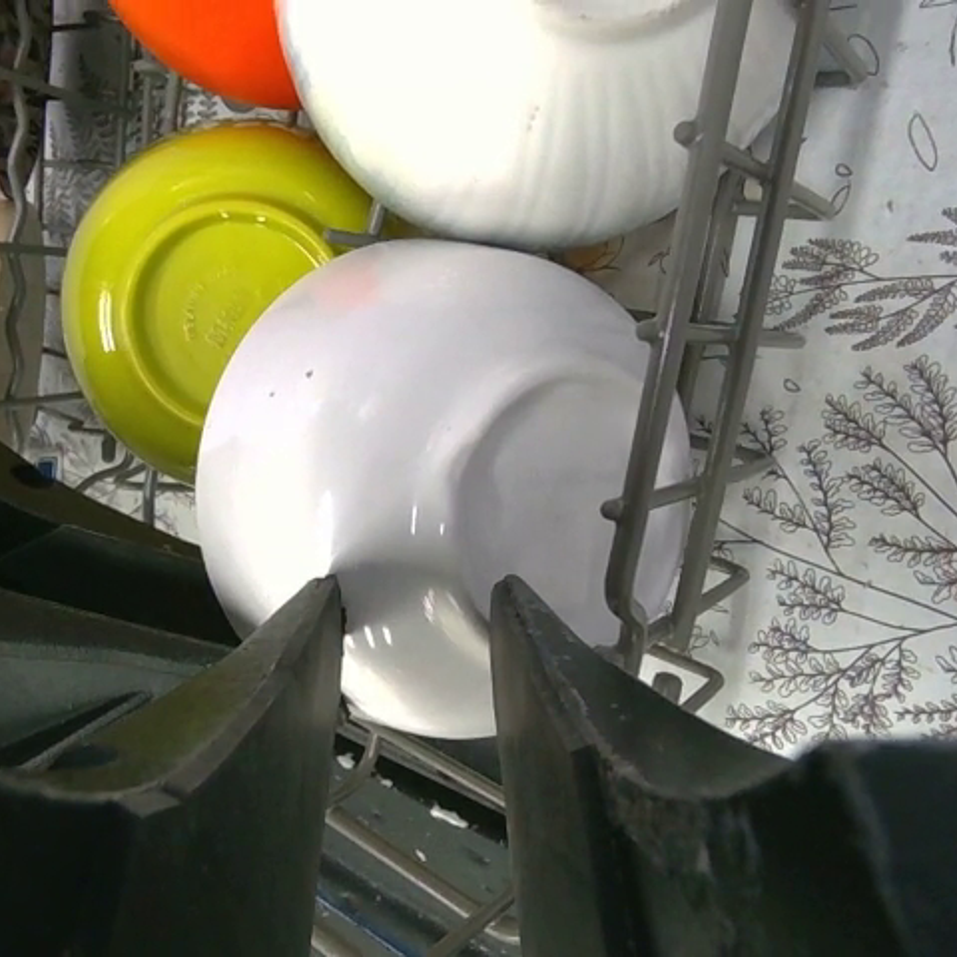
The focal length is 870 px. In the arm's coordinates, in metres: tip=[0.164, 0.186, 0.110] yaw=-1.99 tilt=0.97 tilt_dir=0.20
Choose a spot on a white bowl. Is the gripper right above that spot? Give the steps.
White bowl: pixel (419, 419)
Where the gripper would land: (425, 590)
Error right in the image ≈ -0.003 m
Error up in the image ≈ 0.029 m
Image right, in the arm's axes = (cos(yaw), sin(yaw)) = (cos(-1.99), sin(-1.99)) = (-0.407, -0.913)
Image up, in the arm's axes = (-sin(yaw), cos(yaw)) = (0.913, -0.407)
Move = error right × image right + error up × image up = -0.003 × (-0.407, -0.913) + 0.029 × (0.913, -0.407) = (0.028, -0.009) m
Target = tip + move = (0.164, 0.186) + (0.028, -0.009) = (0.192, 0.177) m
Distance to move = √(0.028² + (-0.009)²) = 0.029 m
Lined up (within 0.02 m)? 0.029 ≥ 0.02, so no
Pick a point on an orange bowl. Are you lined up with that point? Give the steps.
Orange bowl: pixel (214, 40)
Where the gripper would land: (425, 590)
Error right in the image ≈ -0.090 m
Error up in the image ≈ 0.120 m
Image right, in the arm's axes = (cos(yaw), sin(yaw)) = (cos(-1.99), sin(-1.99)) = (-0.407, -0.913)
Image up, in the arm's axes = (-sin(yaw), cos(yaw)) = (0.913, -0.407)
Move = error right × image right + error up × image up = -0.090 × (-0.407, -0.913) + 0.120 × (0.913, -0.407) = (0.146, 0.033) m
Target = tip + move = (0.164, 0.186) + (0.146, 0.033) = (0.310, 0.219) m
Distance to move = √(0.146² + 0.033²) = 0.150 m
Lined up (within 0.02 m)? 0.150 ≥ 0.02, so no
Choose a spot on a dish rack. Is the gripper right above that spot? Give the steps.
Dish rack: pixel (778, 204)
Where the gripper would land: (425, 590)
Error right in the image ≈ 0.032 m
Error up in the image ≈ 0.072 m
Image right, in the arm's axes = (cos(yaw), sin(yaw)) = (cos(-1.99), sin(-1.99)) = (-0.407, -0.913)
Image up, in the arm's axes = (-sin(yaw), cos(yaw)) = (0.913, -0.407)
Move = error right × image right + error up × image up = 0.032 × (-0.407, -0.913) + 0.072 × (0.913, -0.407) = (0.053, -0.059) m
Target = tip + move = (0.164, 0.186) + (0.053, -0.059) = (0.217, 0.127) m
Distance to move = √(0.053² + (-0.059)²) = 0.079 m
Lined up (within 0.02 m)? 0.079 ≥ 0.02, so no
